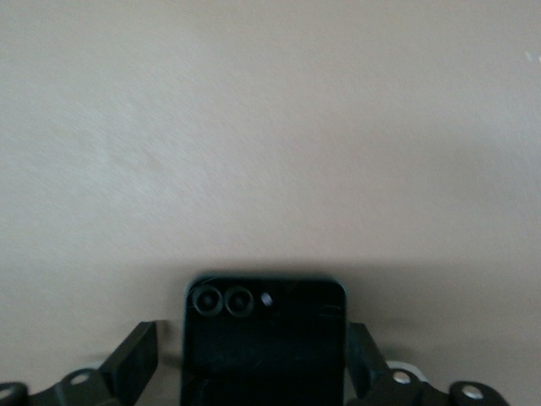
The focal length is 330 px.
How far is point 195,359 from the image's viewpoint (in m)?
0.144

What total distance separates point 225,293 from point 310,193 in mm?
61

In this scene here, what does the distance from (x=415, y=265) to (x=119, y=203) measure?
14.6 cm

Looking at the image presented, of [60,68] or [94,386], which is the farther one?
[60,68]

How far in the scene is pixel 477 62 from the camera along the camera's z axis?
17.0 centimetres

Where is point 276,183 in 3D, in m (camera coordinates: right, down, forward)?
(0.002, -0.011, 0.158)

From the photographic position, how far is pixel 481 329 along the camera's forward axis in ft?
0.537

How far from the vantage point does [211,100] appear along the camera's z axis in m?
0.157

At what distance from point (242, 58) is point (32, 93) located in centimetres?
10.0

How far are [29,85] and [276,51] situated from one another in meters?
0.119

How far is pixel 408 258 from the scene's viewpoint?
6.38 inches

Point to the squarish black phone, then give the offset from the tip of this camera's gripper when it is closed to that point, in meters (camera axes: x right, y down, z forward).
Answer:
(264,339), offset (0.006, -0.003, -0.018)

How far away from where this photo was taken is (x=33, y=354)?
0.147 meters

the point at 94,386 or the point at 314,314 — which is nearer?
the point at 94,386

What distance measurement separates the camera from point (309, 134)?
0.161 meters

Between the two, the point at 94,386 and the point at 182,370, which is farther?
the point at 182,370

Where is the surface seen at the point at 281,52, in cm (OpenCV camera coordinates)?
(0.4, -7.6, 16.1)

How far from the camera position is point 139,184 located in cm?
15.2
